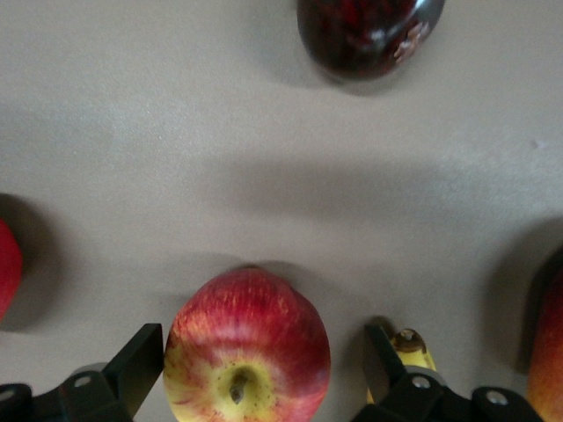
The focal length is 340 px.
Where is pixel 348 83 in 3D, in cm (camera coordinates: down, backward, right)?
(-6.8, -17.6, 3.3)

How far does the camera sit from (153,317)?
0.637 feet

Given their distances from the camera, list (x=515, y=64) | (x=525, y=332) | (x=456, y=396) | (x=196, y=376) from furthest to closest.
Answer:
1. (x=525, y=332)
2. (x=515, y=64)
3. (x=196, y=376)
4. (x=456, y=396)

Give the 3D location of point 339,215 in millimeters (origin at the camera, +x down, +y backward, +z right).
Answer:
(1, -187, 30)

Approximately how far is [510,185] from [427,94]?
6.9 cm

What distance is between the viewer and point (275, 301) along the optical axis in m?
0.142

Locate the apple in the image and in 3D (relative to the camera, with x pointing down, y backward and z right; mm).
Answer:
(248,347), at (51, -131, -14)

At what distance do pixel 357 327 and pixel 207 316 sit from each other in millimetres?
98

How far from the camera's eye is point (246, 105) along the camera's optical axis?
17.7cm

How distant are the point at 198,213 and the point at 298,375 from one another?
9.8 centimetres

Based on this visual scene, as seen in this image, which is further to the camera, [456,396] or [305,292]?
[305,292]

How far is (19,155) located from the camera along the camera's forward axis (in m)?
0.178

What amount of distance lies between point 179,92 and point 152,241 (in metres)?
0.081

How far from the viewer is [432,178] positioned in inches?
7.26

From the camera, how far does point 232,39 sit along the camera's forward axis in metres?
0.172

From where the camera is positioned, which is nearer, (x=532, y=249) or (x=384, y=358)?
(x=384, y=358)

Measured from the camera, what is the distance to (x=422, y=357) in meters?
0.170

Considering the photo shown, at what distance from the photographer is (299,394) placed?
0.134 m
